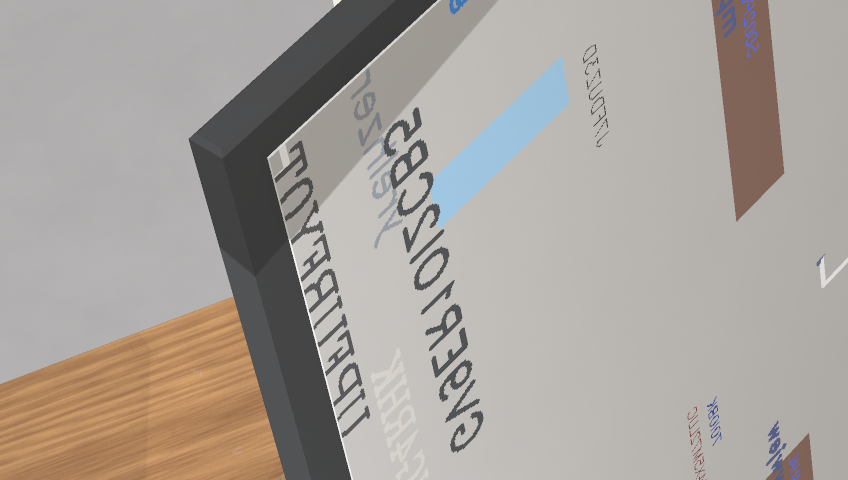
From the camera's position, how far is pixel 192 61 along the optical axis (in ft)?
7.58

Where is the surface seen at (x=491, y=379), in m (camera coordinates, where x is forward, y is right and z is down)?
(0.678, 0.013, 0.027)

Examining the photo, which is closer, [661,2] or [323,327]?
[323,327]

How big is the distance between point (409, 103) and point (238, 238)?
42 millimetres

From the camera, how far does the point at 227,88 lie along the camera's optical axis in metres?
2.29

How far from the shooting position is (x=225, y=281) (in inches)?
85.72

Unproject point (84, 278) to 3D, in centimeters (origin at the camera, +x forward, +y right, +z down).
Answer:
(219.6, -21.6, 2.4)

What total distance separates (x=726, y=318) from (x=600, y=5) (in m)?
0.12

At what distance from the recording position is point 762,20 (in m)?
0.70

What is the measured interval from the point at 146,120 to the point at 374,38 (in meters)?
1.69

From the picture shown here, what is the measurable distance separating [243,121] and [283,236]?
29 millimetres

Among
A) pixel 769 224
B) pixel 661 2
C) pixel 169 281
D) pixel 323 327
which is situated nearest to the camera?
pixel 323 327

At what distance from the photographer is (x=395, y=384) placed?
2.135 feet

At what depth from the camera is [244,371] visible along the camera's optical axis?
1149 mm

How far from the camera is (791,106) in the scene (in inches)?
28.53

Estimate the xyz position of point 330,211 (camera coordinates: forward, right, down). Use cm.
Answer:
(60.8, -1.6, -0.5)

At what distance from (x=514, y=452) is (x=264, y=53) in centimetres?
162.0

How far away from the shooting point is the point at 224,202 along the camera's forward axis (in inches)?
23.14

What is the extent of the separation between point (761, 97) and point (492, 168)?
0.299 feet

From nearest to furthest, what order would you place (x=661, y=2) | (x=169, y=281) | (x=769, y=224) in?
1. (x=661, y=2)
2. (x=769, y=224)
3. (x=169, y=281)

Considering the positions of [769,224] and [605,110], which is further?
[769,224]

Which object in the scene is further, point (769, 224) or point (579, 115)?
point (769, 224)

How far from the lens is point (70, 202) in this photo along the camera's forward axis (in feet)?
7.35
